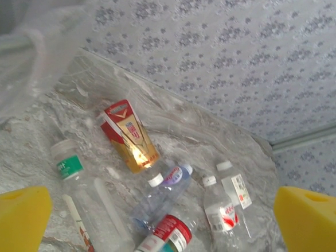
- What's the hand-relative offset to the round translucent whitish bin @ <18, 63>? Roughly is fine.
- left 94mm; up 39mm; forward 77mm
